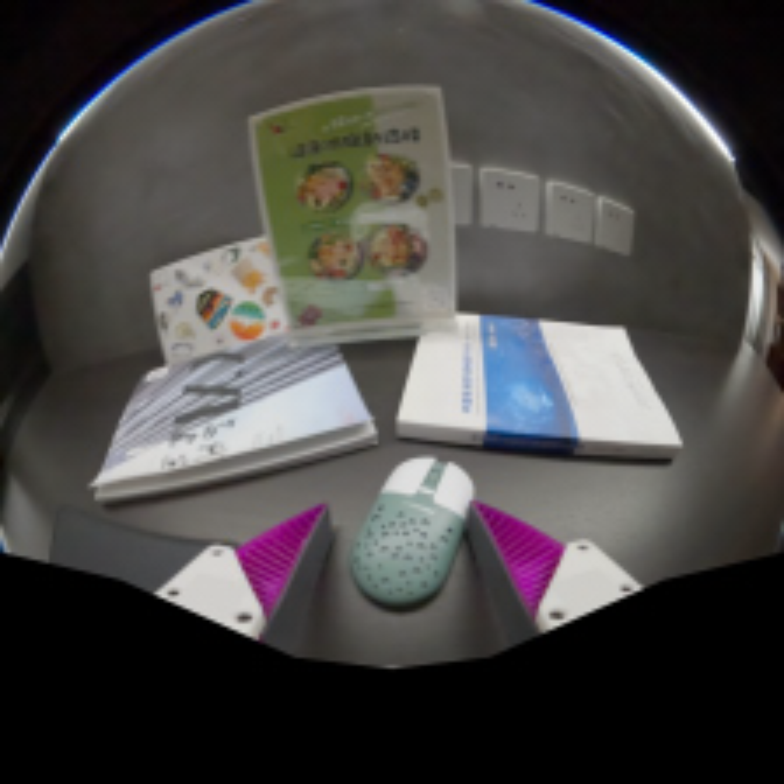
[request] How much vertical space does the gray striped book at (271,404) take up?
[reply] Approximately 2.4 cm
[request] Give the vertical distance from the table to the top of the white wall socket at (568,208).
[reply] Approximately 23.4 cm
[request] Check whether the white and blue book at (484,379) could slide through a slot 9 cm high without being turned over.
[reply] Yep
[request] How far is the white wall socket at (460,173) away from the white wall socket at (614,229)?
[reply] Approximately 27.8 cm
